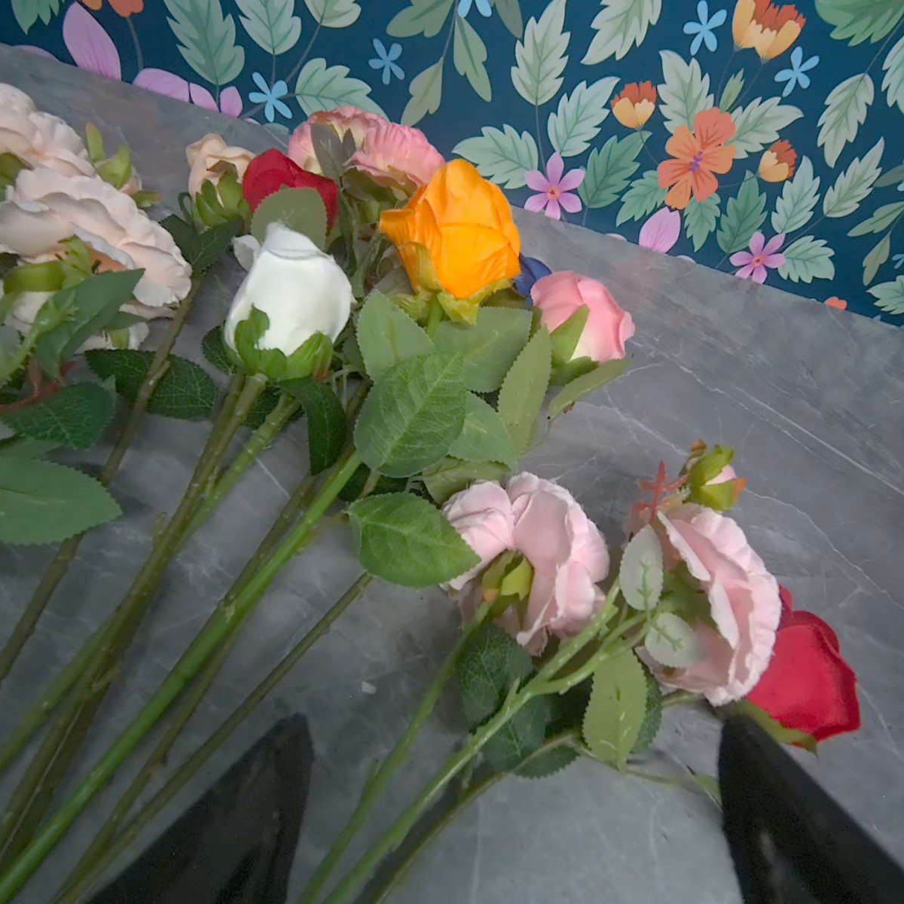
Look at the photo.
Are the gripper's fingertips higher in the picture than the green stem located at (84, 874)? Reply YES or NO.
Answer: YES.
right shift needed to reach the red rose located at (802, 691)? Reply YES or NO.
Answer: YES.
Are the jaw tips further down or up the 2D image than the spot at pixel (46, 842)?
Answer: Up.
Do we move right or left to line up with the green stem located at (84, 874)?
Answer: left
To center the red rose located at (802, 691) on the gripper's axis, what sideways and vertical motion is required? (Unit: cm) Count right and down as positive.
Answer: 11.9, 8.8
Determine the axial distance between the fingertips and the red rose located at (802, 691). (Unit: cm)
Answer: 8.3
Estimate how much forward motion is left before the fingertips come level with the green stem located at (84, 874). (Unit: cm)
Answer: 1.8
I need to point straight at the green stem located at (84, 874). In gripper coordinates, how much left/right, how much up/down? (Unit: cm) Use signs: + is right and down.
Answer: -12.3, 7.6
